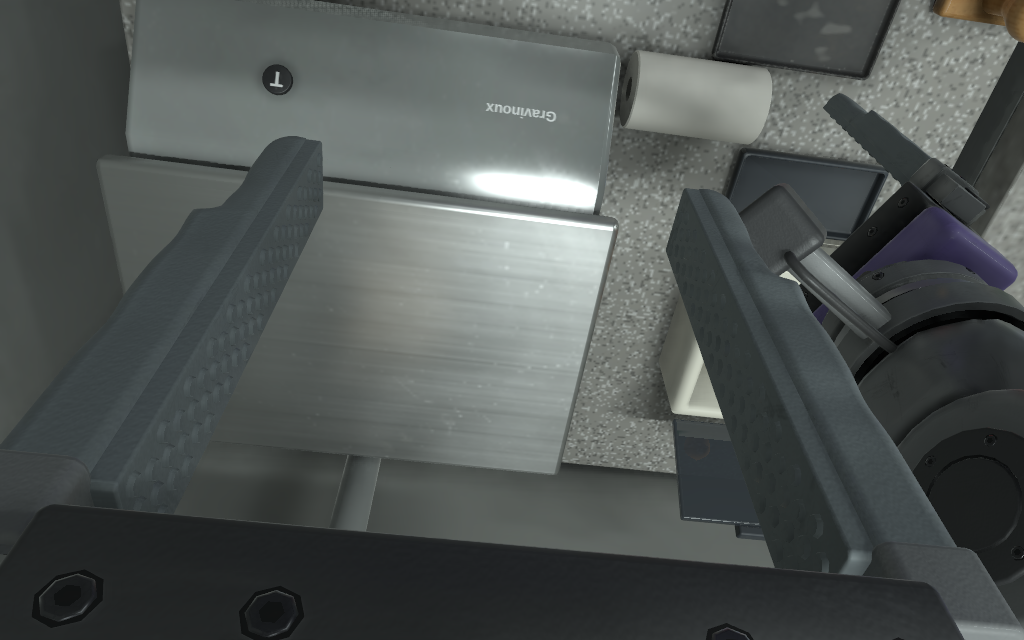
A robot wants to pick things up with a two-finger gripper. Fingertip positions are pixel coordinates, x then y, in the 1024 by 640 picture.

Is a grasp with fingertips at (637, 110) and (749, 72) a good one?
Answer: No

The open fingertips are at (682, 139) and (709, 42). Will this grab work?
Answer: Yes

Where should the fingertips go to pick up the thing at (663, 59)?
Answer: [[678, 141], [706, 39]]

